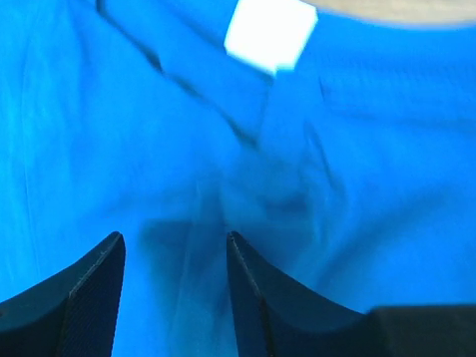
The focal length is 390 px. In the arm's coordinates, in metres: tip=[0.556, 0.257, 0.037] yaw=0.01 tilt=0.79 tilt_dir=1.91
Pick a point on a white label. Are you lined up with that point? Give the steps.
White label: at (269, 27)
Going straight down, the gripper lands at: (181, 234)
Error right in the picture: about 0.035 m
Error up in the picture: about 0.077 m
Picture right, in the arm's axes = (cos(yaw), sin(yaw)) = (cos(0.01), sin(0.01)) = (1.000, 0.010)
Picture up, in the arm's axes = (-sin(yaw), cos(yaw)) = (-0.010, 1.000)
Move = error right * picture right + error up * picture up = 0.035 * (1.000, 0.010) + 0.077 * (-0.010, 1.000) = (0.034, 0.077) m
Goal = tip + move = (0.556, 0.257) + (0.034, 0.077) = (0.590, 0.334) m
Length of the move = sqrt(0.034^2 + 0.077^2) = 0.084 m
Lined up (within 0.02 m)? 0.084 >= 0.02, so no
